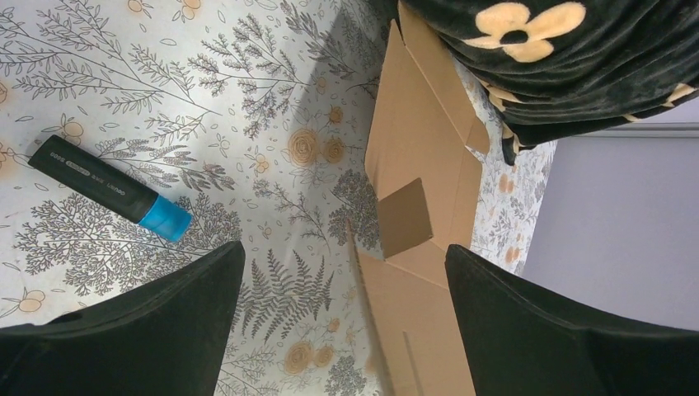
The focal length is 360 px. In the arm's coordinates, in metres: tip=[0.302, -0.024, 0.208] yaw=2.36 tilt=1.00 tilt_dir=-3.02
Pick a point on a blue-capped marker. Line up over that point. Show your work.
Blue-capped marker: pixel (62, 161)
Spot straight below the gripper: (179, 197)
Gap right in the image ≈ -0.075 m
Gap up in the image ≈ 0.031 m
Image right, in the arm's axes = (cos(yaw), sin(yaw)) = (cos(2.36), sin(2.36)) = (-0.710, 0.704)
Image up, in the arm's axes = (-sin(yaw), cos(yaw)) = (-0.704, -0.710)
Move = gap right × image right + gap up × image up = -0.075 × (-0.710, 0.704) + 0.031 × (-0.704, -0.710) = (0.031, -0.075) m
Target = tip + move = (0.302, -0.024) + (0.031, -0.075) = (0.333, -0.099) m
Distance to move = √(0.031² + (-0.075)²) = 0.081 m
Lined up to begin with (within 0.02 m)? 0.081 ≥ 0.02, so no
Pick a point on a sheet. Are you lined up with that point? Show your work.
Sheet: pixel (212, 92)
Spot straight below the gripper: (179, 197)
Gap right in the image ≈ 0.030 m
Gap up in the image ≈ 0.086 m
Image right, in the arm's axes = (cos(yaw), sin(yaw)) = (cos(2.36), sin(2.36)) = (-0.710, 0.704)
Image up, in the arm's axes = (-sin(yaw), cos(yaw)) = (-0.704, -0.710)
Move = gap right × image right + gap up × image up = 0.030 × (-0.710, 0.704) + 0.086 × (-0.704, -0.710) = (-0.082, -0.040) m
Target = tip + move = (0.302, -0.024) + (-0.082, -0.040) = (0.220, -0.064) m
Distance to move = √((-0.082)² + (-0.040)²) = 0.091 m
Lined up (within 0.02 m)? 0.091 ≥ 0.02, so no
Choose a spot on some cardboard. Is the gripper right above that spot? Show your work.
Cardboard: pixel (425, 82)
Spot straight below the gripper: (179, 197)
Gap right in the image ≈ 0.272 m
Gap up in the image ≈ 0.119 m
Image right, in the arm's axes = (cos(yaw), sin(yaw)) = (cos(2.36), sin(2.36)) = (-0.710, 0.704)
Image up, in the arm's axes = (-sin(yaw), cos(yaw)) = (-0.704, -0.710)
Move = gap right × image right + gap up × image up = 0.272 × (-0.710, 0.704) + 0.119 × (-0.704, -0.710) = (-0.277, 0.107) m
Target = tip + move = (0.302, -0.024) + (-0.277, 0.107) = (0.025, 0.083) m
Distance to move = √((-0.277)² + 0.107²) = 0.297 m
Lined up (within 0.02 m)? 0.297 ≥ 0.02, so no
